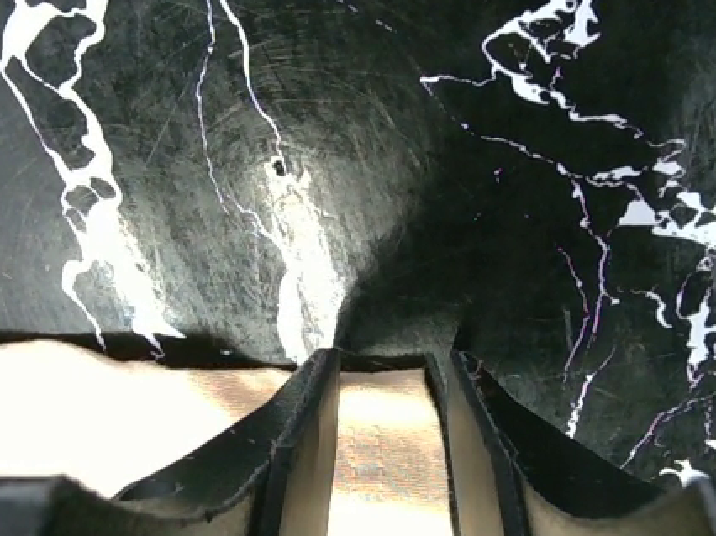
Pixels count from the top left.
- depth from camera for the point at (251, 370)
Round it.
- Approximately 16 cm.
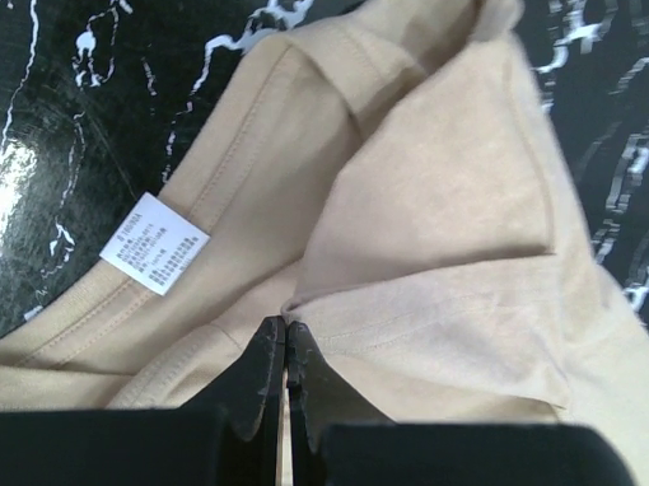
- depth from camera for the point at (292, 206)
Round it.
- Approximately 21 cm.
